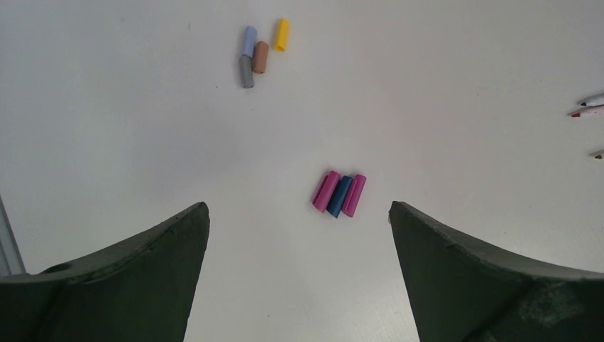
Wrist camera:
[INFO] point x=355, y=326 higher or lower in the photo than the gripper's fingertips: lower
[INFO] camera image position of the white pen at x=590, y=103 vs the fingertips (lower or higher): higher
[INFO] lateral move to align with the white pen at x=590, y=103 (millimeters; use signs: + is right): +297
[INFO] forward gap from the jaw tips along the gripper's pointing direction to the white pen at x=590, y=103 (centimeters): 17.1
